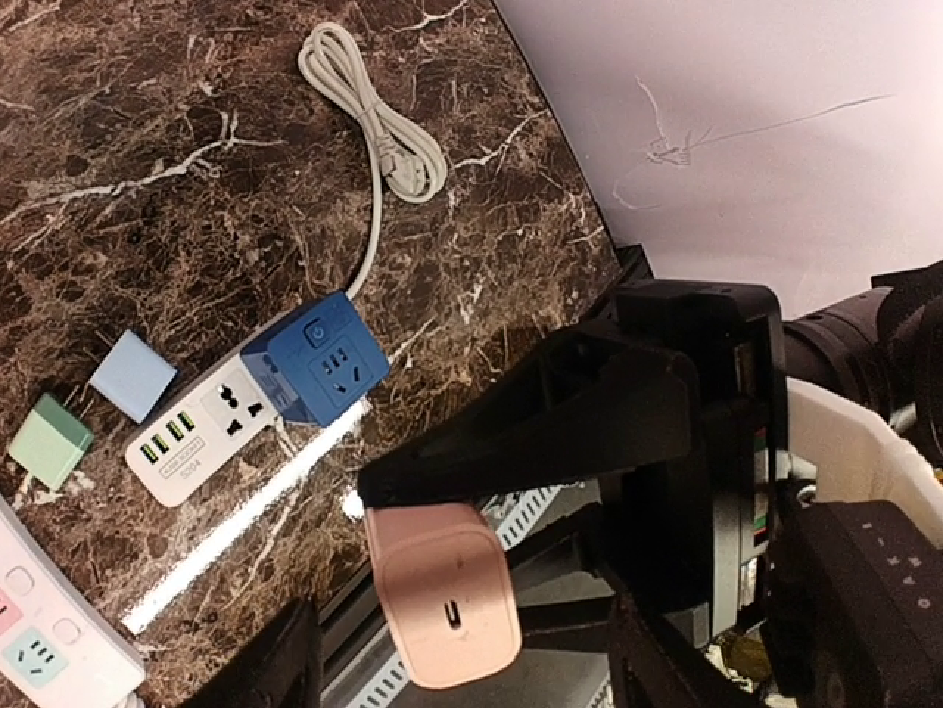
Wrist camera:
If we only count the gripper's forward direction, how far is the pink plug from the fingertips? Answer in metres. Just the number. 0.006
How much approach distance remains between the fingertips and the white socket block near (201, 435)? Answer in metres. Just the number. 0.175
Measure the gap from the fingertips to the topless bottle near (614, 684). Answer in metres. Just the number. no topless bottle visible
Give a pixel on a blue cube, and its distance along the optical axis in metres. (326, 354), 0.278m
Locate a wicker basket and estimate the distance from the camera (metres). no wicker basket visible
